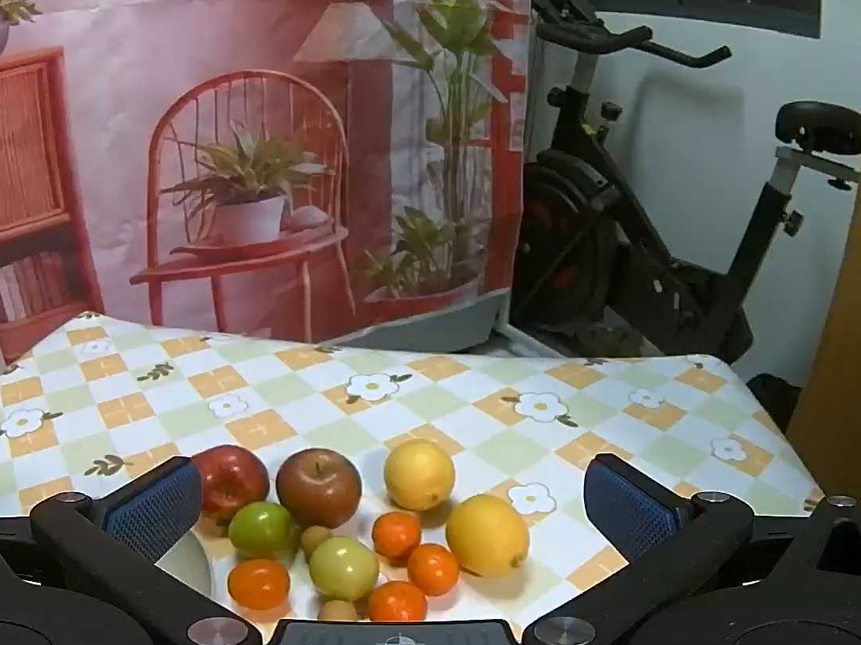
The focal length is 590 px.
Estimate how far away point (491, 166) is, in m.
1.388
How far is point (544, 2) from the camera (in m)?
1.263
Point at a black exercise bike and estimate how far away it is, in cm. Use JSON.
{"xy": [593, 252], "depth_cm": 143.5}
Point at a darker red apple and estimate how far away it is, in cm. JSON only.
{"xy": [316, 484], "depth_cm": 42.3}
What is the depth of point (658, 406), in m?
0.587
